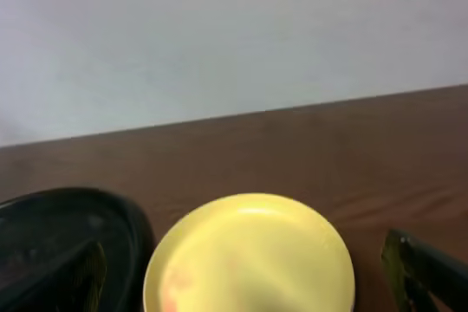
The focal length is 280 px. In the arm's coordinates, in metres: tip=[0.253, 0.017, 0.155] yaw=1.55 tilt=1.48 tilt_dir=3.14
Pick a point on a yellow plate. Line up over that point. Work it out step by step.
Yellow plate: at (251, 256)
Going straight down, the gripper lands: below the picture
Gap right in the picture ≈ -0.010 m
Gap up in the picture ≈ 0.135 m
Picture right, in the arm's axes = (cos(yaw), sin(yaw)) = (cos(1.55), sin(1.55)) = (0.021, 1.000)
Picture up, in the arm's axes = (-sin(yaw), cos(yaw)) = (-1.000, 0.021)
Move = gap right × picture right + gap up × picture up = -0.010 × (0.021, 1.000) + 0.135 × (-1.000, 0.021) = (-0.135, -0.007) m
Goal = tip + move = (0.253, 0.017) + (-0.135, -0.007) = (0.118, 0.010) m
Length of the move = √((-0.135)² + (-0.007)²) = 0.135 m
Already lined up (within 0.02 m)? 0.135 ≥ 0.02, so no
